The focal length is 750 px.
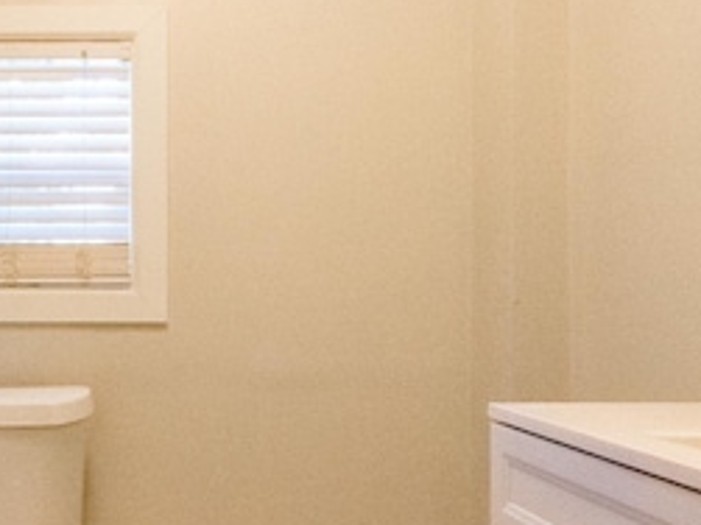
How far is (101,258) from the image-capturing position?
5.97ft

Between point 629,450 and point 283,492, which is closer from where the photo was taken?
point 629,450

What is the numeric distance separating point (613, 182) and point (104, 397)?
49.5 inches

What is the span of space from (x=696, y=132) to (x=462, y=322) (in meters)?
0.68

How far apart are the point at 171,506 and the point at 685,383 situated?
3.75 feet

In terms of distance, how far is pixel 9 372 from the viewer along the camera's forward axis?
1.73m

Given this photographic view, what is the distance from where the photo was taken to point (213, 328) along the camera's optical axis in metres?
1.90

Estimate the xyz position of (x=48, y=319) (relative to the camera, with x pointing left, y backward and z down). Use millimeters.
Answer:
(753, -1758, 144)

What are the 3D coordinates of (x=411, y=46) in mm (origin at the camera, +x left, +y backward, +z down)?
(-128, -2034, -550)

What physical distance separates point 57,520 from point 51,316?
49cm

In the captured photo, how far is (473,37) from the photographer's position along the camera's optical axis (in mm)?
2073

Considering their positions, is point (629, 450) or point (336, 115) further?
point (336, 115)

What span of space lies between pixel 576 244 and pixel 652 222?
0.23m

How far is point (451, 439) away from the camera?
204 centimetres

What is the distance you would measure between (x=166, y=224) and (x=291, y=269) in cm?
34

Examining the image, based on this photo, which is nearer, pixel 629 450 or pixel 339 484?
pixel 629 450

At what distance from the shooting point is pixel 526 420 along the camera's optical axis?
46.1 inches

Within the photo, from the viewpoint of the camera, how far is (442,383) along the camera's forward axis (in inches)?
80.4

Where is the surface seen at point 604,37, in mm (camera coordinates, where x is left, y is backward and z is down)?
(-511, -1854, -488)

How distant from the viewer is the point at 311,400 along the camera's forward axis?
196 cm

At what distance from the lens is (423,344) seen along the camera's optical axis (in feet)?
6.67
